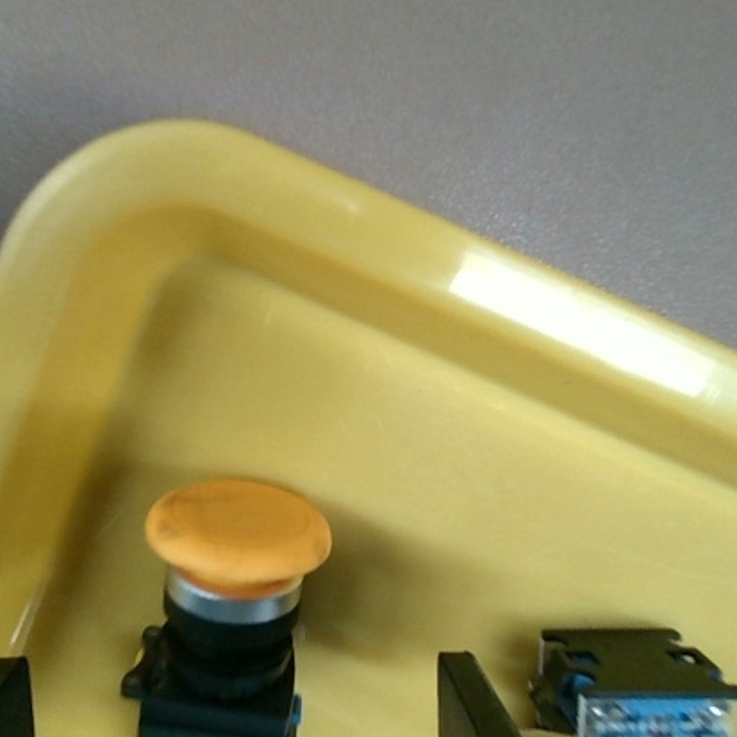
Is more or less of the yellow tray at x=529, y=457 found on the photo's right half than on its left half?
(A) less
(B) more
B
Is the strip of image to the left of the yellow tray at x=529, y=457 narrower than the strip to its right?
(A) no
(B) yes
A
